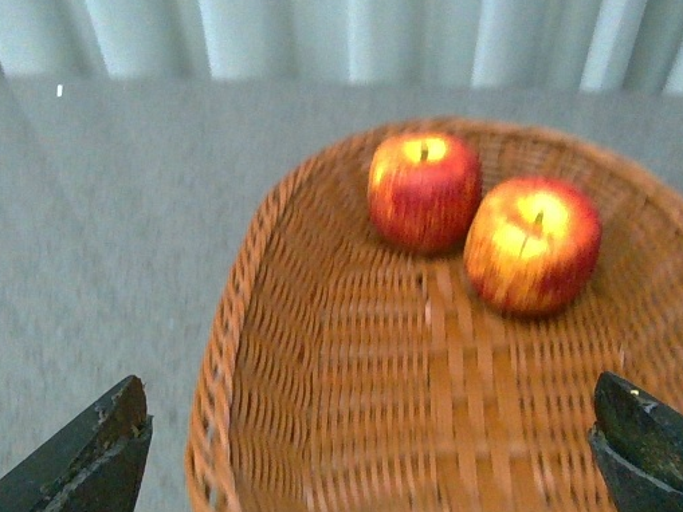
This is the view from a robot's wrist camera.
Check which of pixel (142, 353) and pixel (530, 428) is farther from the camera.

Pixel (142, 353)

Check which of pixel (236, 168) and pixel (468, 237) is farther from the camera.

Pixel (236, 168)

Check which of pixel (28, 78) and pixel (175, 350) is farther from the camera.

Pixel (28, 78)

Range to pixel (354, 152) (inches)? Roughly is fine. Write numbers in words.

Fourteen inches

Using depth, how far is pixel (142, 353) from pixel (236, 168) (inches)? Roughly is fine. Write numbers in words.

Eight inches

